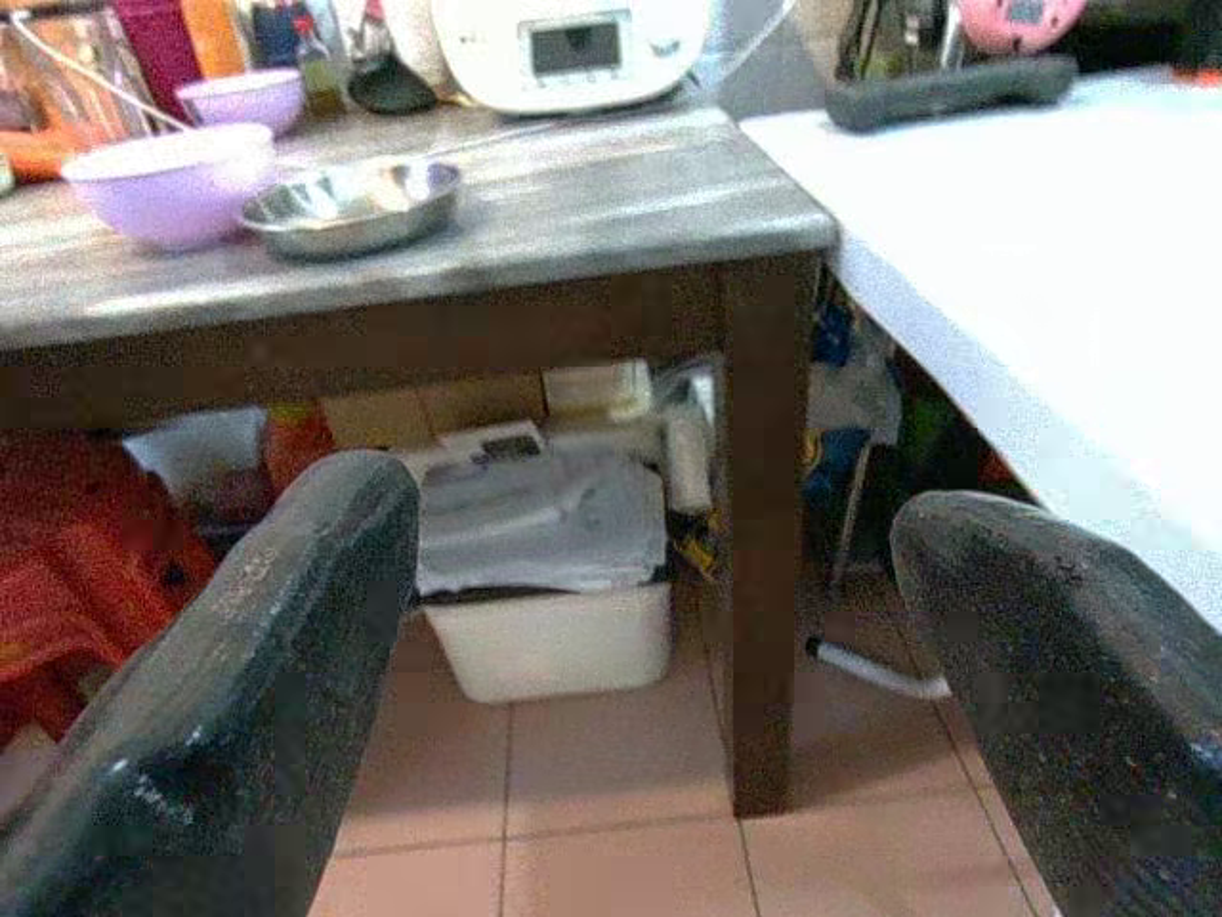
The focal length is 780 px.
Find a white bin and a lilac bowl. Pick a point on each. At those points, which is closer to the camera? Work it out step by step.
White bin: pixel (592, 640), depth ≈ 100.4 cm
Lilac bowl: pixel (172, 191), depth ≈ 51.9 cm
Depths: 51.9 < 100.4
Closer: lilac bowl
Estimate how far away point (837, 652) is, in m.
1.007
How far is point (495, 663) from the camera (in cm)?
102.6
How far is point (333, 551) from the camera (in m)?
0.074
